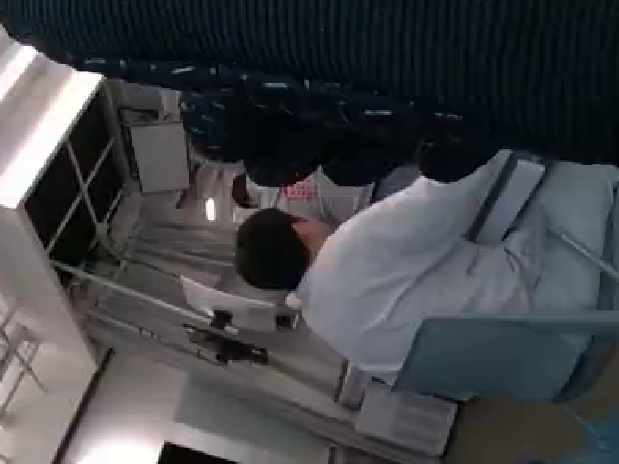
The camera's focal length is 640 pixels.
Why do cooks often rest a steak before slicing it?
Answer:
To help it keep its juices.
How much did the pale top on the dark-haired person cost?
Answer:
Can't tell from the photo.
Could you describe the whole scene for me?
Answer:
The view is turned on its side and shows an indoor room that looks like a lab or workspace, with metal frames and bright lights. A dark-haired person in a pale top is seen from behind, facing some equipment. Dark, ribbed material fills the upper edge of the view.
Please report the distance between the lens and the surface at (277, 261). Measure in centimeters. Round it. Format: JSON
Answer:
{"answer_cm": 131}
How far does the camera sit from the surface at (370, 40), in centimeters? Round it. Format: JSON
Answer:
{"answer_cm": 8}
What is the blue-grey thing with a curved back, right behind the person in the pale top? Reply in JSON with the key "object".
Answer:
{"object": "chair"}
